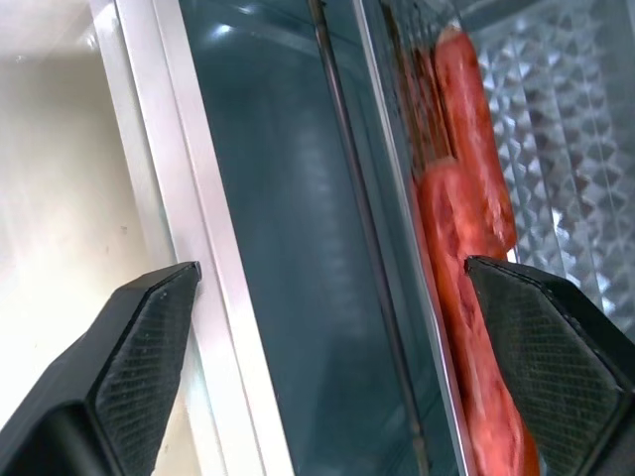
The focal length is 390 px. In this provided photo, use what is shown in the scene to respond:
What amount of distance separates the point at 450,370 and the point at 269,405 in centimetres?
5.5

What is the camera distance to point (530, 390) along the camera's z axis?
0.075 metres

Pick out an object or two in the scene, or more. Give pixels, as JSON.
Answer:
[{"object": "metal tray", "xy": [556, 119]}]

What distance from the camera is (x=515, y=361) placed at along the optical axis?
0.080m

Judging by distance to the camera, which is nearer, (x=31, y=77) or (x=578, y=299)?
(x=578, y=299)

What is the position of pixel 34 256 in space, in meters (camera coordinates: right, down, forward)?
(-0.099, 0.007, 0.138)

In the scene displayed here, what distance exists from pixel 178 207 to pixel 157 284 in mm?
28

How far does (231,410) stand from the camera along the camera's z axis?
0.105 meters

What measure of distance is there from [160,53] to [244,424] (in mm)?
104

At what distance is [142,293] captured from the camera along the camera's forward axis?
7.4cm

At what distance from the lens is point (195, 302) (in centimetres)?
10.5

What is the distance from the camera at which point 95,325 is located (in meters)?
0.066

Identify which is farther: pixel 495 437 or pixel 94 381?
pixel 495 437

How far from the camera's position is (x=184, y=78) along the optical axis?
4.15 inches

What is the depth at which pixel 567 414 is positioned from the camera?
65mm

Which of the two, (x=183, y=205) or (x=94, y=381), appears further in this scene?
(x=183, y=205)

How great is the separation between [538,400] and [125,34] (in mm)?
134

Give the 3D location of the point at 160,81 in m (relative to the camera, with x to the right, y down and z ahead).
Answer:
(-0.040, -0.041, 0.103)
